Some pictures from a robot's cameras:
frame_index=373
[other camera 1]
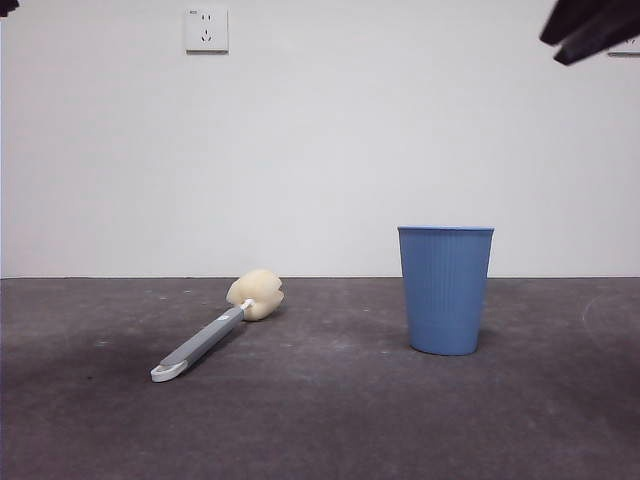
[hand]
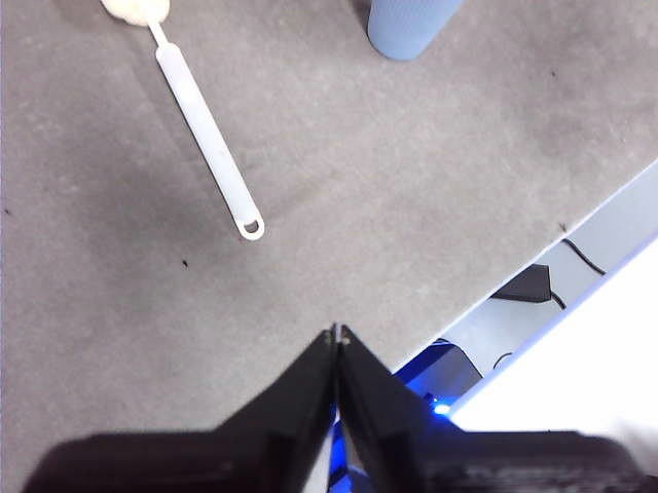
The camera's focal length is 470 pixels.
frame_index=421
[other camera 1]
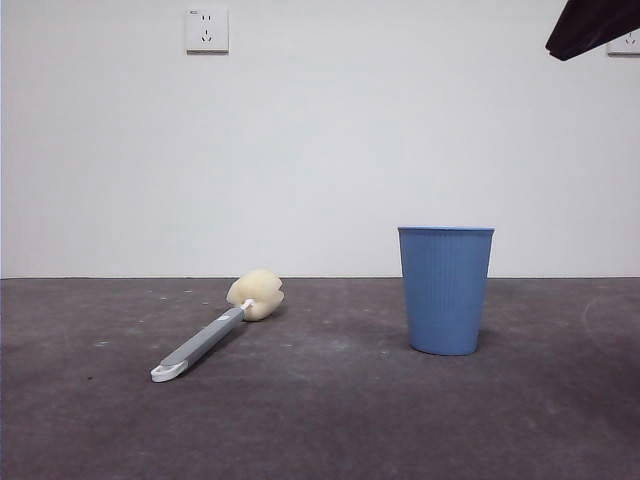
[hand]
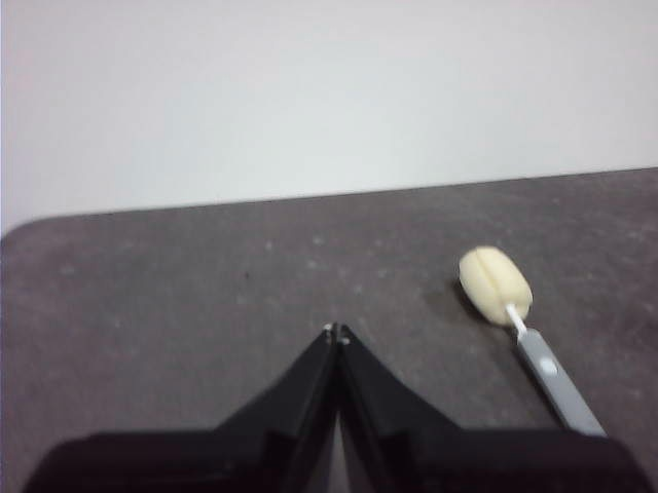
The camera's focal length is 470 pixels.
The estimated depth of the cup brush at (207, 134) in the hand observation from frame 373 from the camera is 35.3 cm.
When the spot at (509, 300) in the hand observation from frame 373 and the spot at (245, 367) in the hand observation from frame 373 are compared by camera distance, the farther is the spot at (509, 300) in the hand observation from frame 373.
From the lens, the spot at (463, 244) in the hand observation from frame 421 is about 60.3 cm away.
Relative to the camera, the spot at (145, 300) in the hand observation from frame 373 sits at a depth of 32.7 cm.
